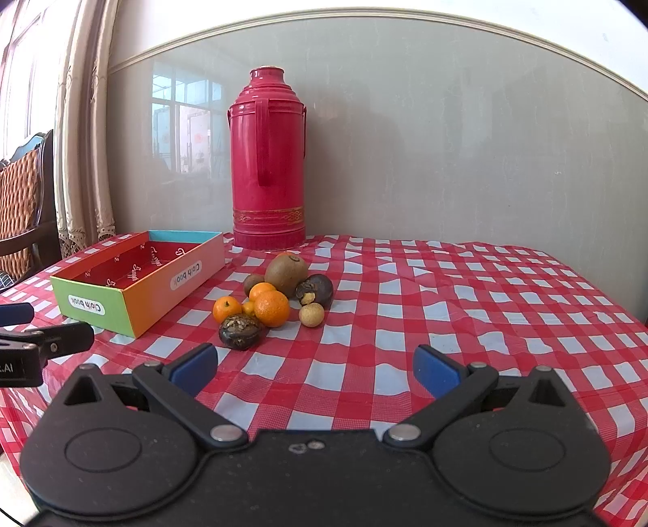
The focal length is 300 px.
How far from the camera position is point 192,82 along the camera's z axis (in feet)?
1.976

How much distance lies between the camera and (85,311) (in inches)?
10.94

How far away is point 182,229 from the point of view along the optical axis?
29.44 inches

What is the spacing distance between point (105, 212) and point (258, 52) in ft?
1.983

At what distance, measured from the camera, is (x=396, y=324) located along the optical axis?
1.032 ft

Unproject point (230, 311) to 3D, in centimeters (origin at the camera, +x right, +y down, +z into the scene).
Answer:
(-8.8, 3.7, 29.4)

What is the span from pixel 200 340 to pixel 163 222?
59.8 cm

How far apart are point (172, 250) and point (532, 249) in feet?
2.581

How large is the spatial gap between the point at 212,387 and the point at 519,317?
34.7cm

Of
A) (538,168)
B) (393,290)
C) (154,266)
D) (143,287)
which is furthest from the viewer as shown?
(538,168)

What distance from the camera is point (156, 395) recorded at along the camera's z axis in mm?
66

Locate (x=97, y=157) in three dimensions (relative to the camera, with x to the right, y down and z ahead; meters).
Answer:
(-0.622, -0.332, 0.636)

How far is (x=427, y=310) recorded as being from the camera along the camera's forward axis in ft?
1.109

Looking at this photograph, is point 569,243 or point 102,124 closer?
point 569,243

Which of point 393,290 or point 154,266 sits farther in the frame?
point 154,266

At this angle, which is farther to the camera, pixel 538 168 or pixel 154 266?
pixel 538 168

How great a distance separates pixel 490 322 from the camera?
0.993 feet

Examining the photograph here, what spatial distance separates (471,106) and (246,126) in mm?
475

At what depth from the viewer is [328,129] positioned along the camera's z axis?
0.600m

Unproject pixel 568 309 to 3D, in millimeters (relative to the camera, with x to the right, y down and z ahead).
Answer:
(353, 48, 313)

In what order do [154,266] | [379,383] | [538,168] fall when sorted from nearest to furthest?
[379,383]
[154,266]
[538,168]

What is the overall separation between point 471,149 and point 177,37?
808 mm

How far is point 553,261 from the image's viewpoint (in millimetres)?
502
